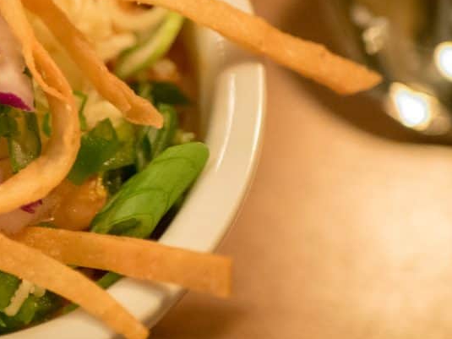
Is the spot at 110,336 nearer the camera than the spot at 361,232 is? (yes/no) Yes
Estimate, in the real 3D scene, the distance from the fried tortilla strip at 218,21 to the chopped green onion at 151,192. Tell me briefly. Close to 3.4 centimetres.
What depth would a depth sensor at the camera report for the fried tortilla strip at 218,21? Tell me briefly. It's 21.8 centimetres away.
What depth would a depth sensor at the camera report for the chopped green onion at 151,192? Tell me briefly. About 21.3 centimetres.
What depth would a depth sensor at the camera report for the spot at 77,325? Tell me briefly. Somewhere near 19.9 centimetres.
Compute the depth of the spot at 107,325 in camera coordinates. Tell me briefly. The depth is 19.8 centimetres.
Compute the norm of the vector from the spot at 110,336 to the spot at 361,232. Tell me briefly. Just about 9.5 centimetres.
